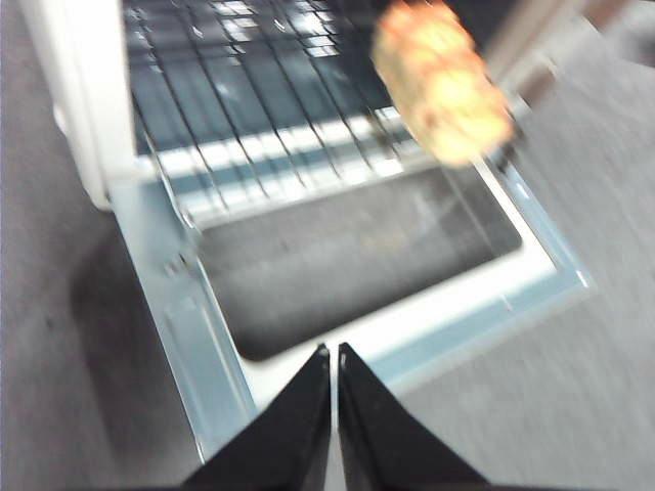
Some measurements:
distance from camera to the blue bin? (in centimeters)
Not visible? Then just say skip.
skip
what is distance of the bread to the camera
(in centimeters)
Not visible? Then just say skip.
27.2 cm.
